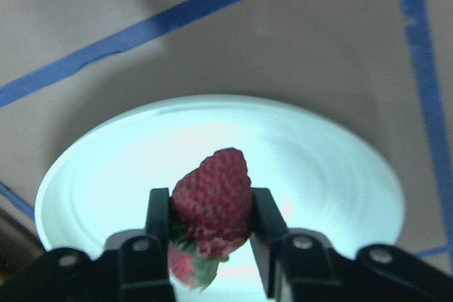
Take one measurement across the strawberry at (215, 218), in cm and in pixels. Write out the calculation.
Physical size ≈ 2.5 cm
Edge pixels: (175, 216), (250, 220)
Apparent size = √((250 - 175)² + (220 - 216)²) = 75 px
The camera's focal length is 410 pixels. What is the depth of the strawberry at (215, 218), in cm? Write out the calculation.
Depth = focal length · physical size / apparent size = 410 · 2.5 / 75 = 13.7 cm
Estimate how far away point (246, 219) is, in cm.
13.4
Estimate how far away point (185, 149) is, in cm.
20.9
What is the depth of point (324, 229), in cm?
24.6
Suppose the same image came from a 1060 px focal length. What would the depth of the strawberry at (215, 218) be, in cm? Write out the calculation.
Depth = focal length · physical size / apparent size = 1060 · 2.5 / 75 = 35.3 cm
